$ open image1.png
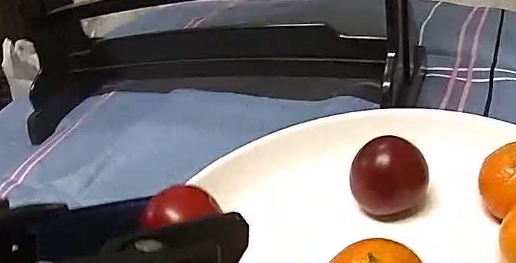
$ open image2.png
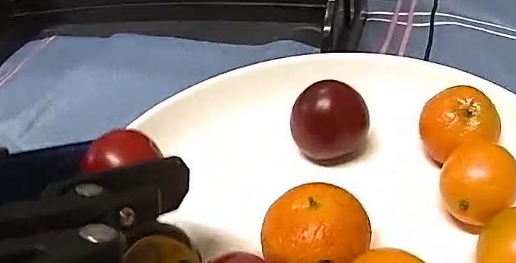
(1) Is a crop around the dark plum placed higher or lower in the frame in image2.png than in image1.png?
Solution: Higher.
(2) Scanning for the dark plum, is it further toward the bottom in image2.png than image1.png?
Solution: No.
